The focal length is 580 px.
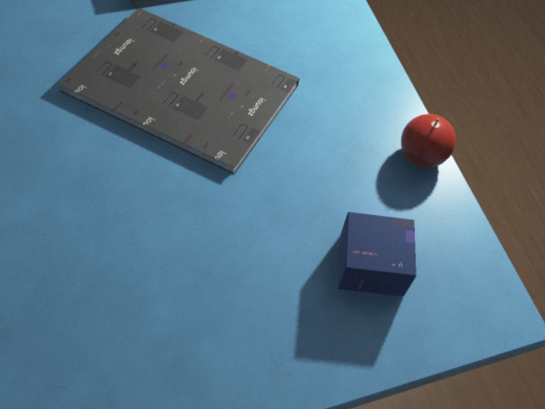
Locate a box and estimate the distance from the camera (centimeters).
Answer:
(376, 254), 56.8 centimeters

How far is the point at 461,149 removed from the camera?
1735mm

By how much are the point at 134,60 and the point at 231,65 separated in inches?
4.77

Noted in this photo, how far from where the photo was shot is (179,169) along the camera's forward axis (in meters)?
0.67

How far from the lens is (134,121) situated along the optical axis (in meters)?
0.69

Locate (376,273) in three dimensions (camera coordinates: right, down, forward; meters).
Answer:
(0.102, 0.067, 0.561)

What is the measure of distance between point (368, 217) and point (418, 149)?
121mm

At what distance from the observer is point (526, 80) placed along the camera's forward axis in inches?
75.52

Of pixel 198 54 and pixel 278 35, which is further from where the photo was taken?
pixel 278 35

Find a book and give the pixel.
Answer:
[182, 88]

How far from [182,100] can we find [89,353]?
0.32 metres

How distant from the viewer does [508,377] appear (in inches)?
53.55

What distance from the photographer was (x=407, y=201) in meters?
0.67

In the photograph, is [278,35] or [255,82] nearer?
[255,82]

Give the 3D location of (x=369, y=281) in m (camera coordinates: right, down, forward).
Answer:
(0.099, 0.078, 0.578)

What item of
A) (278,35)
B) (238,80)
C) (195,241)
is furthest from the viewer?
(278,35)

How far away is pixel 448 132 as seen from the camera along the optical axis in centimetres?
65.4

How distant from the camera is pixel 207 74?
2.411ft

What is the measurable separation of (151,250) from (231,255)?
3.30 inches
